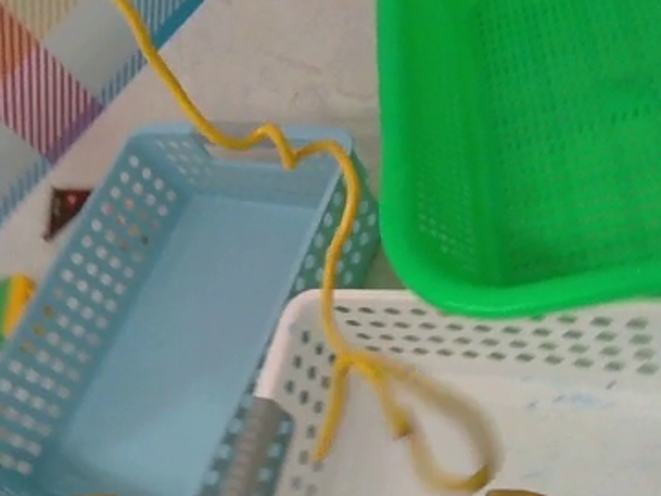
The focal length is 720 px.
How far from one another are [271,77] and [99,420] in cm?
33.1

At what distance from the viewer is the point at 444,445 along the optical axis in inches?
15.88

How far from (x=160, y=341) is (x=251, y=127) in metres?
0.206

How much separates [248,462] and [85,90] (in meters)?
0.564

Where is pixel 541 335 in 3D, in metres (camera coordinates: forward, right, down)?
(0.363, 0.104, 0.044)

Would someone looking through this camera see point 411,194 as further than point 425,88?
No

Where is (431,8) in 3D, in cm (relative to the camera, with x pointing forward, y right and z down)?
(52.8, 7.2, -17.4)

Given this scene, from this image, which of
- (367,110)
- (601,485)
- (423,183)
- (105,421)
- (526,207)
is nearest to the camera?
(601,485)

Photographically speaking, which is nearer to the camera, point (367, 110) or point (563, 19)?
point (563, 19)

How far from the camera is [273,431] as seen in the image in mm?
376

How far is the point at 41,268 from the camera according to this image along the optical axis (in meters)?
0.655

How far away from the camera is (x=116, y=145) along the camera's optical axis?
2.311 feet

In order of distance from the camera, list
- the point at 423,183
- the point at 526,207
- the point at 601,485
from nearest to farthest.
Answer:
the point at 601,485 → the point at 423,183 → the point at 526,207

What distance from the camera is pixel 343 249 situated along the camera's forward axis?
45.0 cm

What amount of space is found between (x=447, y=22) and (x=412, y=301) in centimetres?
26.9

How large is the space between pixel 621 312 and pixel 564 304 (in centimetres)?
2.6

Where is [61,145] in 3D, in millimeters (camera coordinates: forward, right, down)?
(795, -303, -116)

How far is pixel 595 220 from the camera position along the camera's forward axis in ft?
1.430

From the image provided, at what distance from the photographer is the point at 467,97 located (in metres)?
0.516

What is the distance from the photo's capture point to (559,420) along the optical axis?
385mm

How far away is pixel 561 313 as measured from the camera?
0.339 meters

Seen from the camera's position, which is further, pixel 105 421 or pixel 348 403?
pixel 105 421

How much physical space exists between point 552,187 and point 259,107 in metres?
0.282
